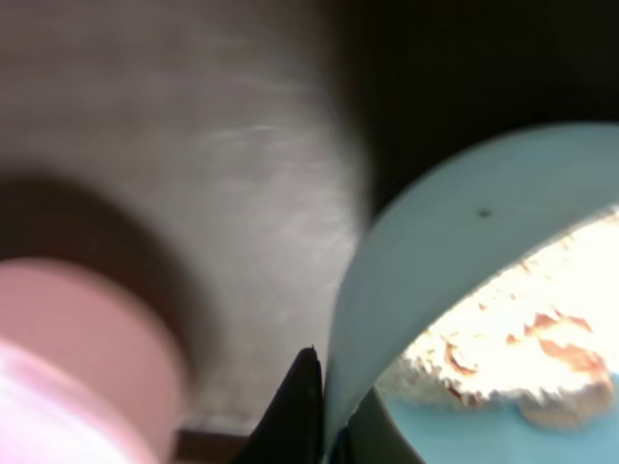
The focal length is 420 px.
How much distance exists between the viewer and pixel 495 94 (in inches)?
4.08

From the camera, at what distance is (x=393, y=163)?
118mm

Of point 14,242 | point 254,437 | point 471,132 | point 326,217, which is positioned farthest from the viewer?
point 14,242

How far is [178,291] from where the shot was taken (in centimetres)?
16.1

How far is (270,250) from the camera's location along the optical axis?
0.466 ft

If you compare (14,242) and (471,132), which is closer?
(471,132)

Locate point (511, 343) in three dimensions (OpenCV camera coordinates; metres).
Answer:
(0.063, 0.035, 0.128)

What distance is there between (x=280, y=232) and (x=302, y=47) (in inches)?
2.25

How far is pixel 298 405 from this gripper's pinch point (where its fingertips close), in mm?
27

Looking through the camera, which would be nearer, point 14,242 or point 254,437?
point 254,437

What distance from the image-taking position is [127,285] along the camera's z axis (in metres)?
0.17

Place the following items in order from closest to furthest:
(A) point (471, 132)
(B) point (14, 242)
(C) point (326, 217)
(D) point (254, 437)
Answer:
(D) point (254, 437)
(A) point (471, 132)
(C) point (326, 217)
(B) point (14, 242)

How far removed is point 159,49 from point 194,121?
21mm

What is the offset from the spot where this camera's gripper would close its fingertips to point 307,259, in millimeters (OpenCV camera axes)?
(-3, -25, 46)

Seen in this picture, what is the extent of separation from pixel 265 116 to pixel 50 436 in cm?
10.6

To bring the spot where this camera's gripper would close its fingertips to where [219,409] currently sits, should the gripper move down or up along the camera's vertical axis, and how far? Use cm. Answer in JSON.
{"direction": "down", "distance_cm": 4.7}

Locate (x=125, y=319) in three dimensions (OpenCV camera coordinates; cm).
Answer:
(-6.7, 3.2, 15.4)

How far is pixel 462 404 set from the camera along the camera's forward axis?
13.3 cm

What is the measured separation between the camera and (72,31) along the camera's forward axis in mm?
117

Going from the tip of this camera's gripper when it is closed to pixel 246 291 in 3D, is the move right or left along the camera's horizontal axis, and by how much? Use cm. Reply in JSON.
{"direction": "left", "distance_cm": 2.5}

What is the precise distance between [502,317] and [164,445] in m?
0.12

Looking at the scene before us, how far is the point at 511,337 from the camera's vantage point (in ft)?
0.42

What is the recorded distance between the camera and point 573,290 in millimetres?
121

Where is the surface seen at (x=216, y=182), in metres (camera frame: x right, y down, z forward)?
(-0.029, -0.016, 0.133)

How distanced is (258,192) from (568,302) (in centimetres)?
9.9

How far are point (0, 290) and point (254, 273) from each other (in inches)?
3.09

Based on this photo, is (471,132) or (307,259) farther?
(307,259)
